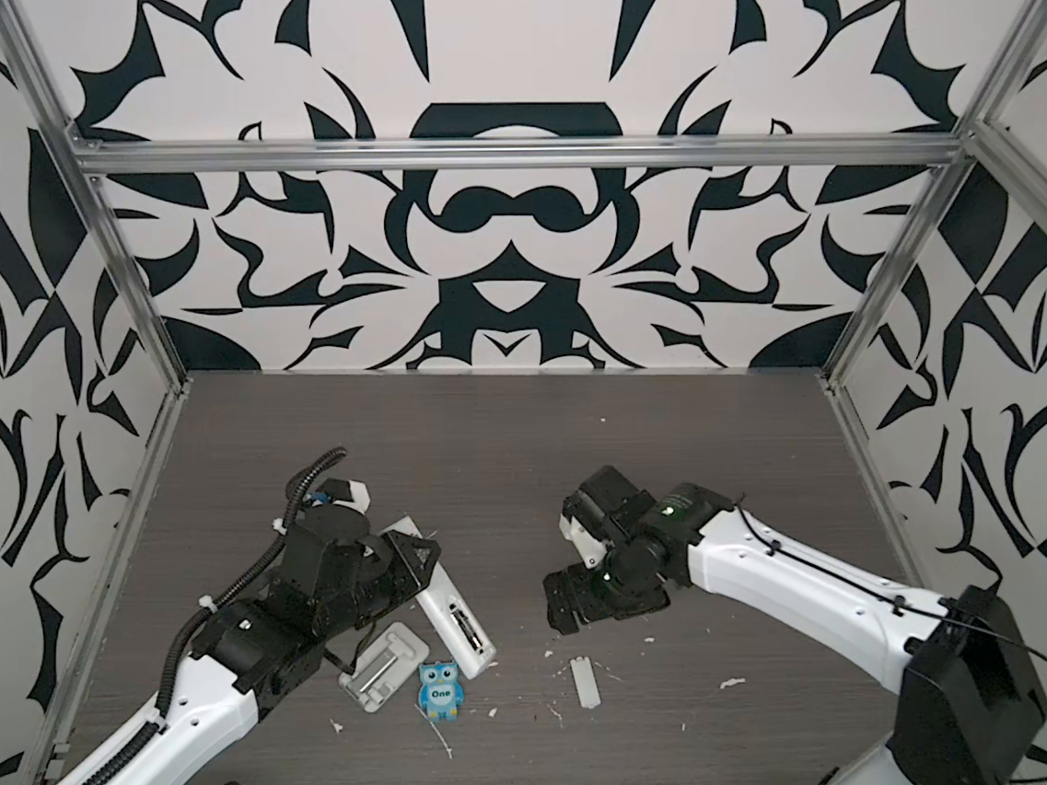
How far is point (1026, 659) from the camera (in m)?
0.47
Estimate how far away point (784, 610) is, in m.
0.54
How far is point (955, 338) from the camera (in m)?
0.97
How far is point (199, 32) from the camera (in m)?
0.85
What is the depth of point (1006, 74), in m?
0.86
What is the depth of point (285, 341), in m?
1.22
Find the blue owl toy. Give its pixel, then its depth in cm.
(441, 692), 85.7 cm
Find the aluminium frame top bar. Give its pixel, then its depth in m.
(85, 153), 0.936 m
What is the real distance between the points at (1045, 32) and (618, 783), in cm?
101.3
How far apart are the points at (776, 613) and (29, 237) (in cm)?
96.1
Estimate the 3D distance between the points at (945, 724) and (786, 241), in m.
0.83
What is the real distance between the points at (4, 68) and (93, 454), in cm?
50.0
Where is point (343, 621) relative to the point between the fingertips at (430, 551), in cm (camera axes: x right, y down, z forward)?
-6.7, 3.8, -15.9
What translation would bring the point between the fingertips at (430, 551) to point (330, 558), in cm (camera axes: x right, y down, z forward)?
-6.9, -2.6, -20.3
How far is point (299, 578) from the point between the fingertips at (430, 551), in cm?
23.0
